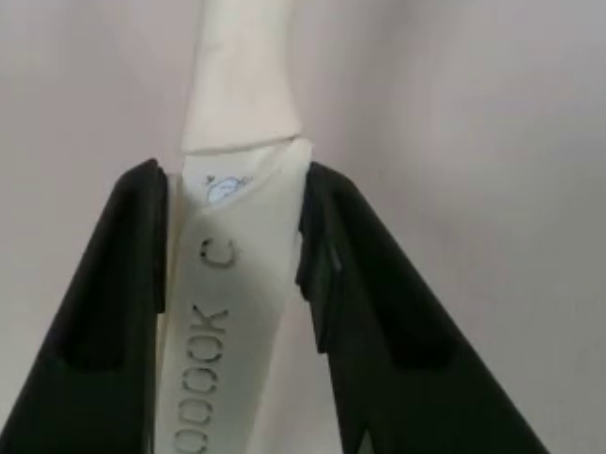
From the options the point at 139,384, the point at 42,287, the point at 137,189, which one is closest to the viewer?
the point at 139,384

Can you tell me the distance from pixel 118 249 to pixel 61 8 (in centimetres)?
14.4

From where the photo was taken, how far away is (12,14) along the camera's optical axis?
19.9cm

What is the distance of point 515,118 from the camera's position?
0.207 m

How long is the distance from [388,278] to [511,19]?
0.146 metres

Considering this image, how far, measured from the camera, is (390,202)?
203 millimetres

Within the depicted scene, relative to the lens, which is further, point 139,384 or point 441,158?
point 441,158

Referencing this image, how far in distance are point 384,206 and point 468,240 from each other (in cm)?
2.7

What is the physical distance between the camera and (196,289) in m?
0.114

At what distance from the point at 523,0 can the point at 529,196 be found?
0.207 feet

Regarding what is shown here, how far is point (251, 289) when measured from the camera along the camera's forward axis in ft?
0.379

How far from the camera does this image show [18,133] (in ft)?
0.646

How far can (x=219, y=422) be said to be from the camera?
0.421 ft

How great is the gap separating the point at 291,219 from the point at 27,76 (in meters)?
0.136

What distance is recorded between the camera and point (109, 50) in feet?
0.657

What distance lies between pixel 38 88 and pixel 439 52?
0.134 meters

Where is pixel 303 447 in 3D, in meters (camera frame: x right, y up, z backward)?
(-0.001, -0.068, -0.196)

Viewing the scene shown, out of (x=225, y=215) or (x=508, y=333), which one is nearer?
(x=225, y=215)

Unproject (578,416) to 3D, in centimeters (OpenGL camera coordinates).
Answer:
(8.0, -5.6, -20.3)

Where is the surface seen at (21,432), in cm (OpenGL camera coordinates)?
(-3.1, -2.3, -6.5)

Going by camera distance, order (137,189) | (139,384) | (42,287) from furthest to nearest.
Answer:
(42,287) → (137,189) → (139,384)

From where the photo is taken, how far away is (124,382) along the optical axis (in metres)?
0.073

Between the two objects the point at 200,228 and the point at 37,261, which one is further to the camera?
the point at 37,261
